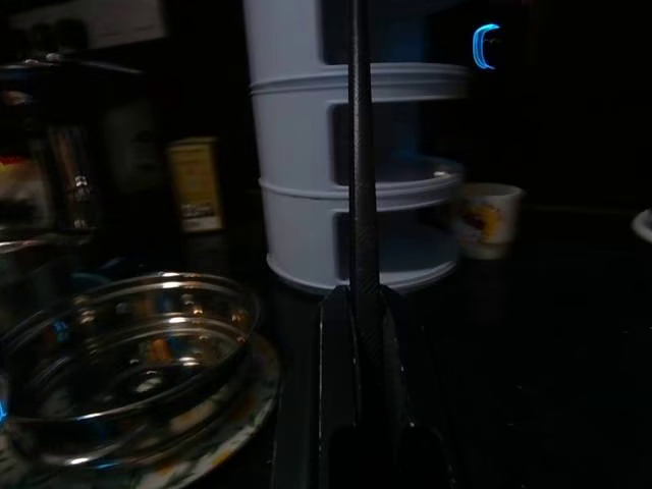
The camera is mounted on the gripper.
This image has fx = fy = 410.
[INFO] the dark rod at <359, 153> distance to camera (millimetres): 108
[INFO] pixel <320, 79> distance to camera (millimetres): 369
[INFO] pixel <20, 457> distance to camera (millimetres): 222
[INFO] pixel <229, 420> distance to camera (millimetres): 240
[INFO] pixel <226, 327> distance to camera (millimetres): 307
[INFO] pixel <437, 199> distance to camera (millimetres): 406
